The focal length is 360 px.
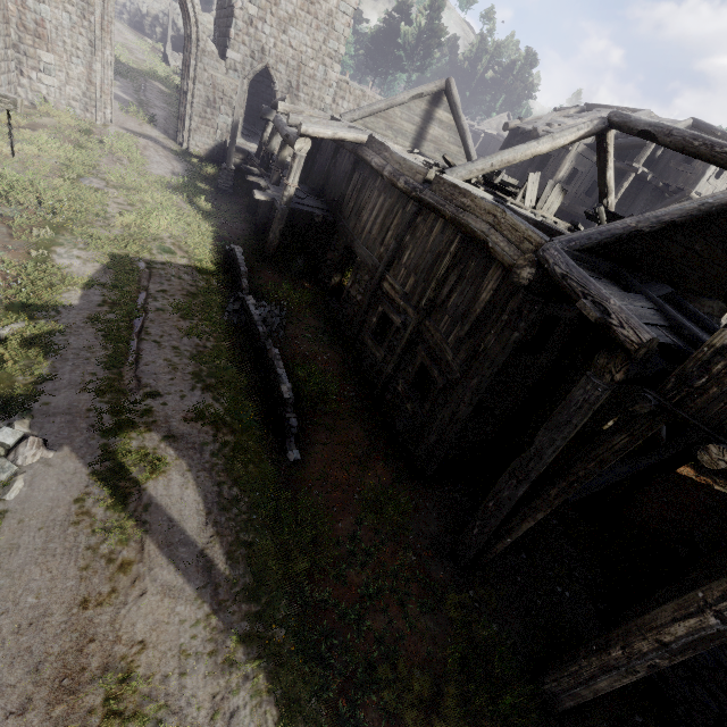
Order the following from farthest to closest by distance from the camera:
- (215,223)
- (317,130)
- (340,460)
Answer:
(215,223), (317,130), (340,460)

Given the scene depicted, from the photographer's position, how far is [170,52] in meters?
39.9

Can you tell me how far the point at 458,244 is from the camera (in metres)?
8.43

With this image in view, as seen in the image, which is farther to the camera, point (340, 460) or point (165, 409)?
point (340, 460)

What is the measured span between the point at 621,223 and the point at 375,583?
8.23 meters

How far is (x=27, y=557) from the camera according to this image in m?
4.98

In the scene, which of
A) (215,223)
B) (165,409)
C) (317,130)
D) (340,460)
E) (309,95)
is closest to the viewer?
(165,409)

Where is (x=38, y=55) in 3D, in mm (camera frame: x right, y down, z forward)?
(-14227, -13482, 15891)

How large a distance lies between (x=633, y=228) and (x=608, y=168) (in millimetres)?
6477

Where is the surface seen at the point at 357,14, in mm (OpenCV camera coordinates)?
(-951, -53182, 55344)

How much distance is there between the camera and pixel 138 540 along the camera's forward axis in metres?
5.67

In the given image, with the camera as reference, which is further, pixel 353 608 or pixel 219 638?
pixel 353 608

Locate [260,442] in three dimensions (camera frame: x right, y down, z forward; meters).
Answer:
(-2.28, 1.75, 8.05)

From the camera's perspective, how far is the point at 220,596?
18.1ft

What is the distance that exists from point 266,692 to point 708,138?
542 inches

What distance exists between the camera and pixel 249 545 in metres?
6.13

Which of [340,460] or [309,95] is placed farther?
[309,95]

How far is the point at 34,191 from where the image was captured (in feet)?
38.0

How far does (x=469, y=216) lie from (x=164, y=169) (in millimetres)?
15801

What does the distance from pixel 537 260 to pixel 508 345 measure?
5.46 ft

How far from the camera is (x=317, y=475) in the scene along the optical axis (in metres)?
8.05

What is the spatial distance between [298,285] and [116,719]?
12351 millimetres

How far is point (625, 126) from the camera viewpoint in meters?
10.0
